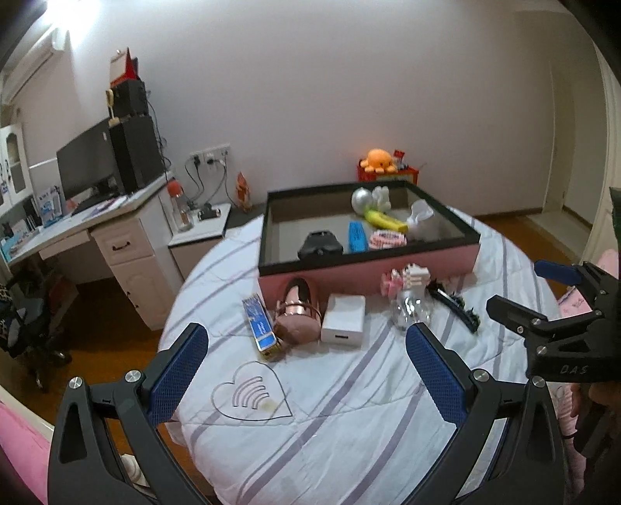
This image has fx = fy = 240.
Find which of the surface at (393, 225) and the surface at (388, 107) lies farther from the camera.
The surface at (388, 107).
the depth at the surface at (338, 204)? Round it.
44 centimeters.
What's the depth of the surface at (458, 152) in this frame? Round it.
139 centimeters.
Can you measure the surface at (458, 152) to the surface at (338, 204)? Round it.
159 centimeters.
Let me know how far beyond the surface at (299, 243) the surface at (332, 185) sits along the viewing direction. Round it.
6 centimeters.
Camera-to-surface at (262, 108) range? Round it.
110 centimeters.
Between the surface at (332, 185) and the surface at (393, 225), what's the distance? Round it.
15 centimeters.
